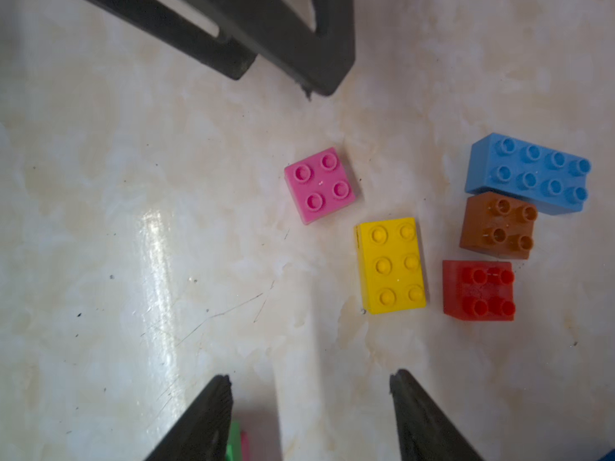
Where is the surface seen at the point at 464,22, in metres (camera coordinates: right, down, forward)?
(0.112, -0.137, 0.198)

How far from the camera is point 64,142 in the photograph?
17.3 cm

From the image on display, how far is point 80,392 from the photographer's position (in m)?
0.16

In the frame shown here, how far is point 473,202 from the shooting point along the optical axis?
0.576 ft

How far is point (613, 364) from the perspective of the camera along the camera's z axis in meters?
0.18

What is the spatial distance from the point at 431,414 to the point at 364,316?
3.89 inches

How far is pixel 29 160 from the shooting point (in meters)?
0.17

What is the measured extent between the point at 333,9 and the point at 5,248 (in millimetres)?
211

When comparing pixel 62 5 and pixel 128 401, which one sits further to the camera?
pixel 62 5

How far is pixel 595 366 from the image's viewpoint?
0.595ft

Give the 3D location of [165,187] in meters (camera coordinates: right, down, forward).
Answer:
(-0.086, -0.024, 0.174)

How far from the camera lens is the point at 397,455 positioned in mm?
167

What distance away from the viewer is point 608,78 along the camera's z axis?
0.663 ft

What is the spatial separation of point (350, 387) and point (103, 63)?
0.24 meters

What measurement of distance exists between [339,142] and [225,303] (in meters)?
0.12

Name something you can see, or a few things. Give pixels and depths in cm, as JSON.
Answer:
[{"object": "loose studded pink brick", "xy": [319, 185], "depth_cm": 16.0}]
